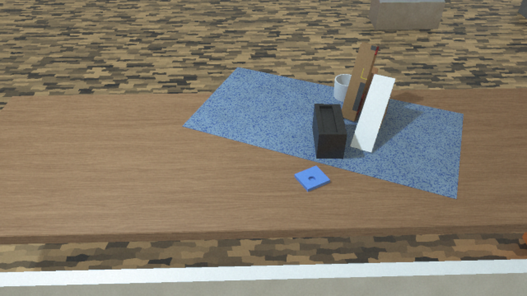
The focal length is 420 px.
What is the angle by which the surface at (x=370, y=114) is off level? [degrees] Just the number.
36
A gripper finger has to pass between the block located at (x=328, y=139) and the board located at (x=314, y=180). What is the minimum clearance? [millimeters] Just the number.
33
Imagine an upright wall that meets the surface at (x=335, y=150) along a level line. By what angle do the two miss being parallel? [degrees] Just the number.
0
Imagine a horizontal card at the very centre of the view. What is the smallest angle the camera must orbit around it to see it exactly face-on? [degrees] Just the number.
50
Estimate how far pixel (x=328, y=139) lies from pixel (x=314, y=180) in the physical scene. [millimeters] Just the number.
105
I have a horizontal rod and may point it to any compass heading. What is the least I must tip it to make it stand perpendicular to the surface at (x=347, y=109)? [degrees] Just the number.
19
